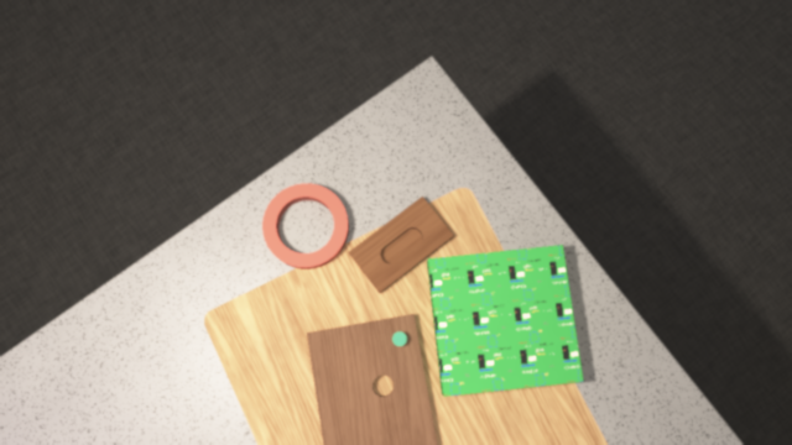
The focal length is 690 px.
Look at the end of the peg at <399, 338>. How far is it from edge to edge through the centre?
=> 18 mm
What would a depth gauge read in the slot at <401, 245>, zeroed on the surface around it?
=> 11 mm
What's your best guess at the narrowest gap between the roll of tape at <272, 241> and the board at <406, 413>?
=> 82 mm
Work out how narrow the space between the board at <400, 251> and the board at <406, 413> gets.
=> 34 mm
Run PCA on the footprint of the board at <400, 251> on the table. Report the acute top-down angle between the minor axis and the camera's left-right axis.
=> 51°
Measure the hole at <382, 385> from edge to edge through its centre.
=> 27 mm
